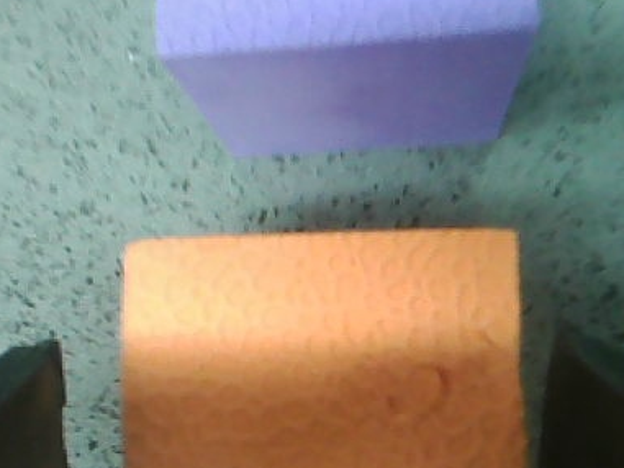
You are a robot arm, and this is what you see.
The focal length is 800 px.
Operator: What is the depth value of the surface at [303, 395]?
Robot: about 11.9 centimeters
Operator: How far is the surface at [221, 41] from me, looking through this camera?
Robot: about 12.9 centimeters
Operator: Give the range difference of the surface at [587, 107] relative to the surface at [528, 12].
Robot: about 5.7 centimeters
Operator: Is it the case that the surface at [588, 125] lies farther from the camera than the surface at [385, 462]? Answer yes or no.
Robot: yes
